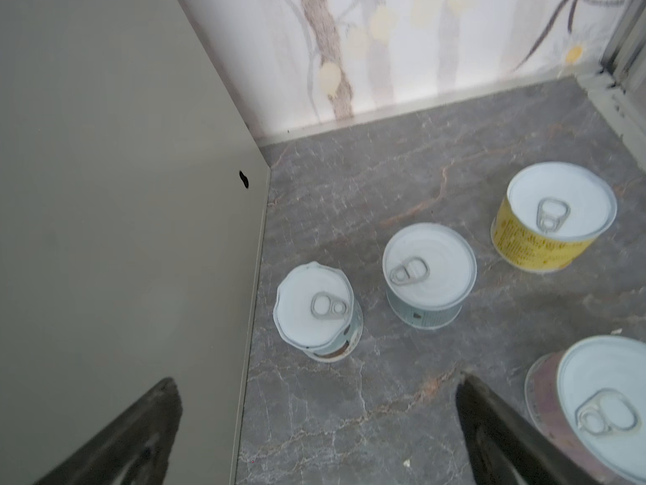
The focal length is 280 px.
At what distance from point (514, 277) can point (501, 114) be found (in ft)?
0.723

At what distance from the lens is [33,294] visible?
126 mm

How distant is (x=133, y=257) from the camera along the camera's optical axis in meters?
0.179

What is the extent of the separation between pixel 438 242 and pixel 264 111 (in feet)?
1.190

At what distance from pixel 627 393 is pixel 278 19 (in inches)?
18.78

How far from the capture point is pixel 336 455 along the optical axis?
0.250 m

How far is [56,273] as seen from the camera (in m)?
0.135

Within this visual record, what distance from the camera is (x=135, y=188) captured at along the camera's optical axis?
0.185 m

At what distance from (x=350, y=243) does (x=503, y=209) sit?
0.158m

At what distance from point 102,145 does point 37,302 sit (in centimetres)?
8.9

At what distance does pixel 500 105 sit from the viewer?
0.382 m

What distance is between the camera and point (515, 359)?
250 mm

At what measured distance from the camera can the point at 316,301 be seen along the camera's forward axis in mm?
254

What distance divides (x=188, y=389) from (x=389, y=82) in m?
0.449

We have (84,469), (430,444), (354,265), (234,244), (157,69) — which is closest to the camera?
(84,469)

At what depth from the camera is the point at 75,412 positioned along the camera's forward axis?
13.8 cm

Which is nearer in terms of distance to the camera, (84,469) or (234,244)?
(84,469)

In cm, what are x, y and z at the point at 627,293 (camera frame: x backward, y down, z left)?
(-25.2, 4.2, -26.6)

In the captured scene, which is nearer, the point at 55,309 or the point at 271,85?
the point at 55,309

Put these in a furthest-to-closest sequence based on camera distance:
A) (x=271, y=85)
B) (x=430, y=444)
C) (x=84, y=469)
1. (x=271, y=85)
2. (x=430, y=444)
3. (x=84, y=469)

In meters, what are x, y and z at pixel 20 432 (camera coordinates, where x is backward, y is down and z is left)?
(-0.118, 0.074, 0.126)

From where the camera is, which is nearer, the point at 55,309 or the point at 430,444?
the point at 55,309

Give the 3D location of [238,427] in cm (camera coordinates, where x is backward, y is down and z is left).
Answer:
(-27.4, 16.6, 8.1)
